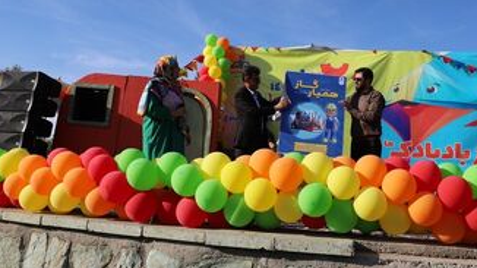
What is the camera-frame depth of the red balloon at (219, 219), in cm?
302.0
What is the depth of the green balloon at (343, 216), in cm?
280.9
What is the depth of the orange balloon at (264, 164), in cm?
297.7
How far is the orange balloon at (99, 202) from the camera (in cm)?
315.2
